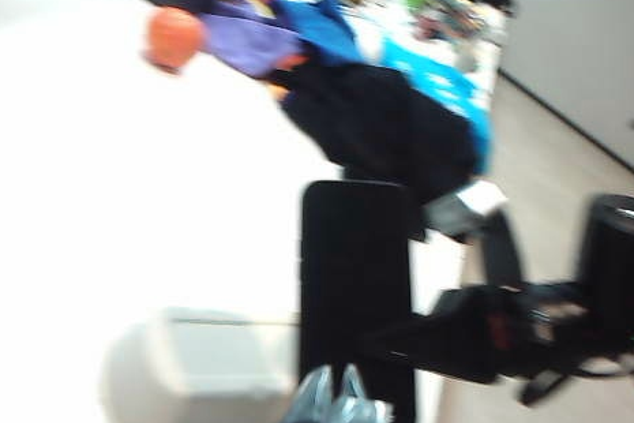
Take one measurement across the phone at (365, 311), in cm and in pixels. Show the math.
Real size ≈ 7.4 cm
Opposite edges: (300, 311), (412, 311)
Apparent size = 412 − 300 = 112 px
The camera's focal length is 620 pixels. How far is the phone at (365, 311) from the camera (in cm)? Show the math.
Depth = focal length × real size ÷ apparent size = 620 × 7.4 ÷ 112 = 41.0 cm
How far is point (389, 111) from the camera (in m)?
0.960
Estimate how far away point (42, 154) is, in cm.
59.4
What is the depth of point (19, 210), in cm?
53.1
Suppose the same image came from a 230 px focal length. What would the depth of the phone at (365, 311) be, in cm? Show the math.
Depth = focal length × real size ÷ apparent size = 230 × 7.4 ÷ 112 = 15.2 cm
